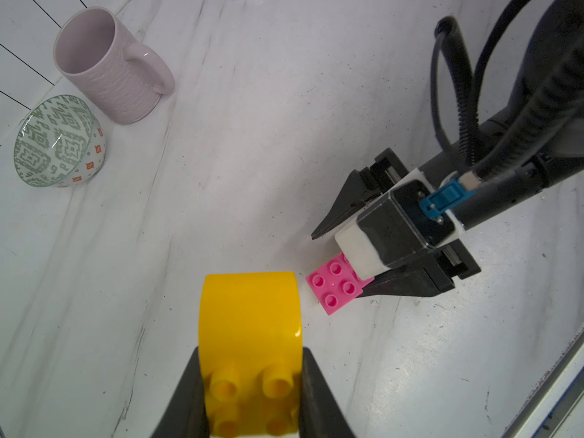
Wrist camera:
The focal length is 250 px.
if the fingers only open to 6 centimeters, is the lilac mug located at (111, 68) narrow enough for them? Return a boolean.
False
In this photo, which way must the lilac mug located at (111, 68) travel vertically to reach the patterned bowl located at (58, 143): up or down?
Down
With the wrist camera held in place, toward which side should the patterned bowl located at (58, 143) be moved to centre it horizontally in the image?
Right
